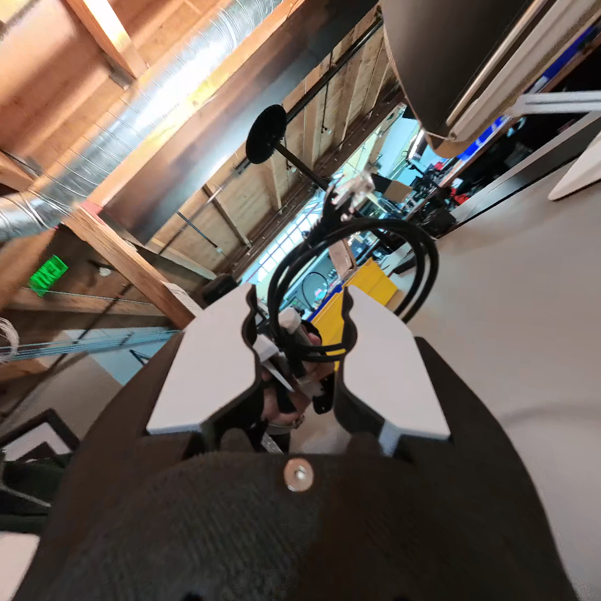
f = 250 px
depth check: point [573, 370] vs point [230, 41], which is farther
Looks like point [230, 41].
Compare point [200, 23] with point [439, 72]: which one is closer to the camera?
Point [439, 72] is the nearer one.
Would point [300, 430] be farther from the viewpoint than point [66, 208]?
nope
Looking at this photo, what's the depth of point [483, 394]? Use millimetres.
It's about 178 mm away.
